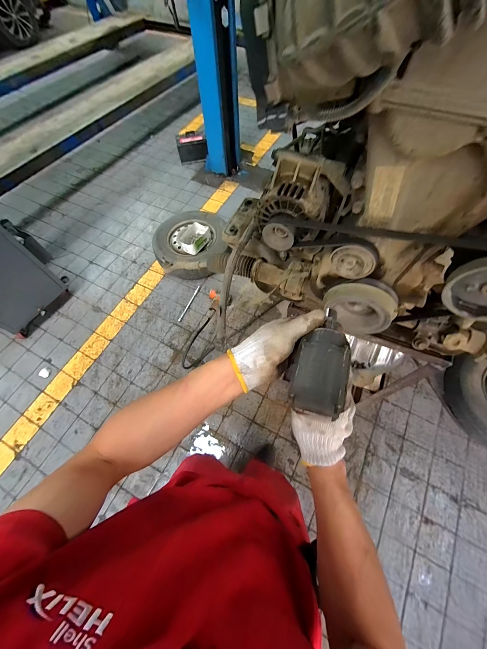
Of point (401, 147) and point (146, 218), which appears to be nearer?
point (401, 147)

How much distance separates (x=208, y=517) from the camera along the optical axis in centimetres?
36.8

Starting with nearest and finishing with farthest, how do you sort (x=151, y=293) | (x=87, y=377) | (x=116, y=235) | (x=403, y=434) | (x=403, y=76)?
(x=403, y=76)
(x=403, y=434)
(x=87, y=377)
(x=151, y=293)
(x=116, y=235)

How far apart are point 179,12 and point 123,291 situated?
1.869 meters

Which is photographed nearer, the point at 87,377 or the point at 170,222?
the point at 87,377

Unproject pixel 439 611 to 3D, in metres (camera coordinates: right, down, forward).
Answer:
(0.837, 1.223, 1.089)

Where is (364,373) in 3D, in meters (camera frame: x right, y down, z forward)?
(0.531, 0.214, 1.123)

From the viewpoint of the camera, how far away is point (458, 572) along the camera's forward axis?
3.781ft

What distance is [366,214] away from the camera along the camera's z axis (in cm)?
37.3

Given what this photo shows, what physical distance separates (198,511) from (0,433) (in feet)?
5.957

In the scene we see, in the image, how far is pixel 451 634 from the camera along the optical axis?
3.477 ft

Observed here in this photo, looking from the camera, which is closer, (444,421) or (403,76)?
(403,76)

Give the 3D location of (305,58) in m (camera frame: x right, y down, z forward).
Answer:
(0.042, -0.177, 0.170)

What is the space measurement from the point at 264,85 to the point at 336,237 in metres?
0.271

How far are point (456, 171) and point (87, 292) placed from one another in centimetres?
218.1

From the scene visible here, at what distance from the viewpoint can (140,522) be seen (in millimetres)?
318

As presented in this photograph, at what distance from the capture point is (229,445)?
1.432 metres

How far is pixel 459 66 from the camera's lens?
208 millimetres

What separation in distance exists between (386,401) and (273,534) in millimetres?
1352

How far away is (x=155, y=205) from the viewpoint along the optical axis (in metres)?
2.389

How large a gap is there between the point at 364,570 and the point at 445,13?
0.509 metres

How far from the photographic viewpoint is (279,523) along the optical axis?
1.485ft

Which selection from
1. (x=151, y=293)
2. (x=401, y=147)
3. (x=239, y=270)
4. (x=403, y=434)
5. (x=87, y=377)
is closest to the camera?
(x=401, y=147)
